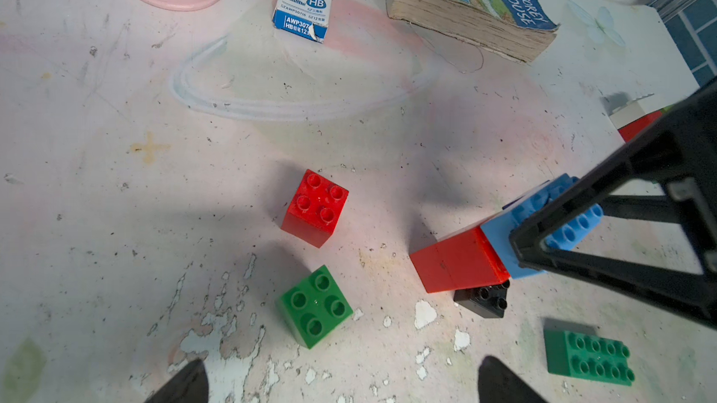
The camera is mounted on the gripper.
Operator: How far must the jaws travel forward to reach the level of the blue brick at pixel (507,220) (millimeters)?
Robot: 63 millimetres.
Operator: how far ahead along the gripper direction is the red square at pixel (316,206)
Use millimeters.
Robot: 100 millimetres.
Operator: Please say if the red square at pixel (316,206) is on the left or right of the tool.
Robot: Left.
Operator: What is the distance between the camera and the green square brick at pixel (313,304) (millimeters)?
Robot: 163 millimetres.
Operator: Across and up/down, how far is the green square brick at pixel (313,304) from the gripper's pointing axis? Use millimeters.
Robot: 17 millimetres left, 36 millimetres down.
